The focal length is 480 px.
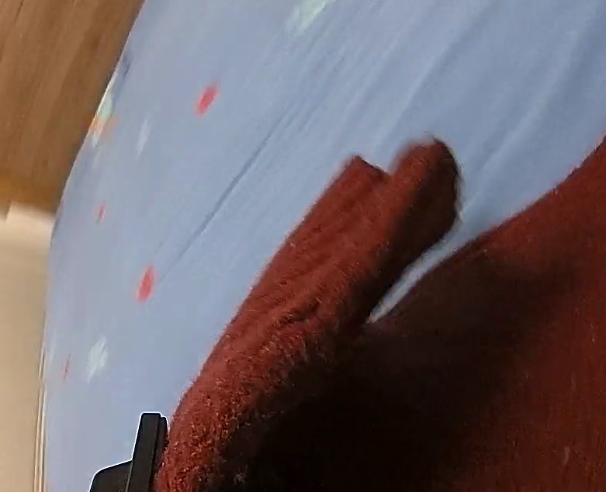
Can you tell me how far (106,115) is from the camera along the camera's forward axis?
1.21 m

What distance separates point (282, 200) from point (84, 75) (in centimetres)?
132.6

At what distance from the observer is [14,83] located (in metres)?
1.32

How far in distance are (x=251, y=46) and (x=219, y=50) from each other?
109 mm

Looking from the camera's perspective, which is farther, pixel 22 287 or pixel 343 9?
pixel 22 287

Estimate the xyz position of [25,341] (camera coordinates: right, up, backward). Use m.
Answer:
(-0.957, -0.326, -1.444)

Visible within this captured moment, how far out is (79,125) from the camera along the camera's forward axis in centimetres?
148.8

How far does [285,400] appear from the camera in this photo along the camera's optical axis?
0.268 ft

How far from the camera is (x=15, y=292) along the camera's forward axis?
158.3 cm

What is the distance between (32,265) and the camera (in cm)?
176.0

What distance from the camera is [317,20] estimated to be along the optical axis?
0.42m

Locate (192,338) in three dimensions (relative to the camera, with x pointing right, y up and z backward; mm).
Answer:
(-101, -85, -428)

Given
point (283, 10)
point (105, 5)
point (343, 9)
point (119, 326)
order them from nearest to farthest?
point (343, 9) < point (283, 10) < point (119, 326) < point (105, 5)

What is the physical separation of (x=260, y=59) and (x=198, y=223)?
19.1cm

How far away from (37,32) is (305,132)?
1324 millimetres

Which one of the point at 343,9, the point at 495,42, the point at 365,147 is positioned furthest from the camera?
the point at 343,9

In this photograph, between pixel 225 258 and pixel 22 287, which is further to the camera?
pixel 22 287

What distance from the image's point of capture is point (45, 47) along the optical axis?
1.28 meters

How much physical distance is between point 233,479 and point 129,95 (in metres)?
1.11

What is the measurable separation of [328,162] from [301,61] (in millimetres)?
136

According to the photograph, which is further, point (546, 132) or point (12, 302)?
point (12, 302)

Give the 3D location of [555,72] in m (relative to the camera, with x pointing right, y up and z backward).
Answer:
(0.132, 0.088, -0.207)

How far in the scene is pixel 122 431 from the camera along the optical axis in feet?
1.60
